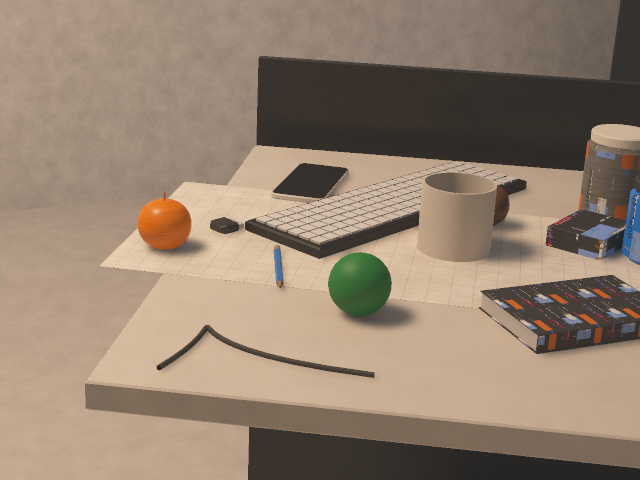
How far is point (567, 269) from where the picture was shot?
52.02 inches

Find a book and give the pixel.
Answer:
(566,312)

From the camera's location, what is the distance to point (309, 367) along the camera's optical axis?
1.049 metres

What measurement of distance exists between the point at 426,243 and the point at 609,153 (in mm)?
294

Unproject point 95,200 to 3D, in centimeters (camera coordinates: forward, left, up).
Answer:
(388.0, 78.5, 13.8)

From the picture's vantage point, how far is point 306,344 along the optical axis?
1098 mm

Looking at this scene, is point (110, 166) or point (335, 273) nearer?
point (335, 273)

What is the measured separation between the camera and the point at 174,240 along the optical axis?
1.301m

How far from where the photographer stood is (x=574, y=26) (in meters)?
4.497

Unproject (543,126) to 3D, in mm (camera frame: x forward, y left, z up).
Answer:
(1773, -357, 181)

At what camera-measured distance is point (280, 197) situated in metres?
1.518

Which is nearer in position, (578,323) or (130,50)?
(578,323)

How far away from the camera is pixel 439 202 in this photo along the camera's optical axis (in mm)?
1311

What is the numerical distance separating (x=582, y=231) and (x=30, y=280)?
2.177 meters

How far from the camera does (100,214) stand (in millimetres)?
3770

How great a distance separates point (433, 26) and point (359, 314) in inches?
126.71

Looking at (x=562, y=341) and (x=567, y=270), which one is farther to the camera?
(x=567, y=270)

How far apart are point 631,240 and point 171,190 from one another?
2804mm
